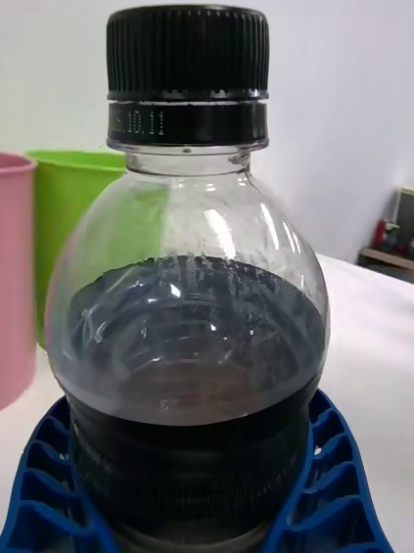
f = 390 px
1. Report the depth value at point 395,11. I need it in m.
1.052 metres
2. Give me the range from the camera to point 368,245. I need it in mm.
1583 millimetres
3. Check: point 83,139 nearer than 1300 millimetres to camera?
yes
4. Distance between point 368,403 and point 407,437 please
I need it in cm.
5.7 centimetres
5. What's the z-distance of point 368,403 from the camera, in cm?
43.5 centimetres
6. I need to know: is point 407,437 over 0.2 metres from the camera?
yes
